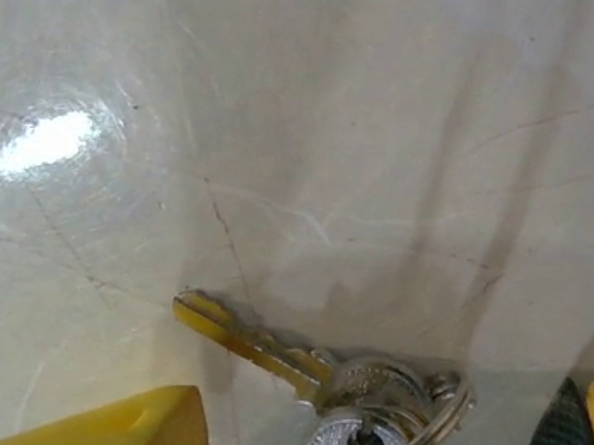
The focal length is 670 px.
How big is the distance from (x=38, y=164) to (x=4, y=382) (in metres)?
0.032

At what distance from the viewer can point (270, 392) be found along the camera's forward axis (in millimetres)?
96

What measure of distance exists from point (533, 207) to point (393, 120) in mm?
21

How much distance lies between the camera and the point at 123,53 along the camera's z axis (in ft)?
0.285

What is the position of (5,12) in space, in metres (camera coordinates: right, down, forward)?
(-0.037, -0.027, 0.088)

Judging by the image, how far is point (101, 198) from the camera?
9.2cm

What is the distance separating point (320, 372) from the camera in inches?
3.64

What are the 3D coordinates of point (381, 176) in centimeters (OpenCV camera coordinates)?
(1.1, -0.6, 8.5)

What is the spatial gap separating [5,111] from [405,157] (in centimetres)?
5.2

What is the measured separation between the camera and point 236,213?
0.295 feet

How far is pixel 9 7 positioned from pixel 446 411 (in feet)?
0.251

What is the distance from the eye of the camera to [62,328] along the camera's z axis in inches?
3.86

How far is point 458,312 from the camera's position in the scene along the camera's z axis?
88 mm

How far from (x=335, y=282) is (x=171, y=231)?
2.3 cm

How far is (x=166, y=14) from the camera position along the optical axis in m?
0.085

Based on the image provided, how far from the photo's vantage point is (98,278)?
0.095 metres

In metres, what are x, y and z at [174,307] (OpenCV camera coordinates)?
(-0.016, 0.011, 0.093)

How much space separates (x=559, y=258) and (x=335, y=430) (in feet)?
0.124
